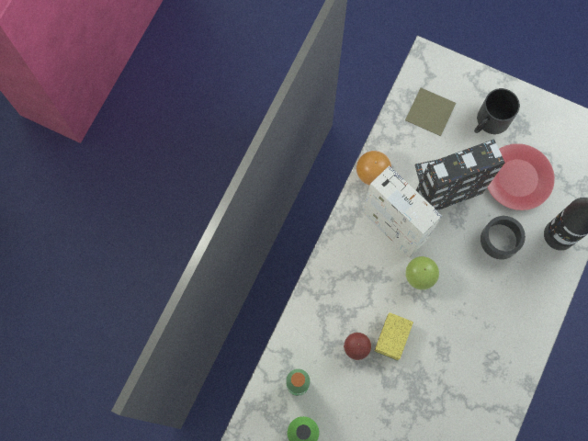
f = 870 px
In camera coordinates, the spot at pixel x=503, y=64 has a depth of 10.3 feet.
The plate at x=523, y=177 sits 6.9 feet from the camera.
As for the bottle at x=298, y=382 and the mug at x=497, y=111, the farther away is the mug.
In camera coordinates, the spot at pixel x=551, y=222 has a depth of 6.6 feet.
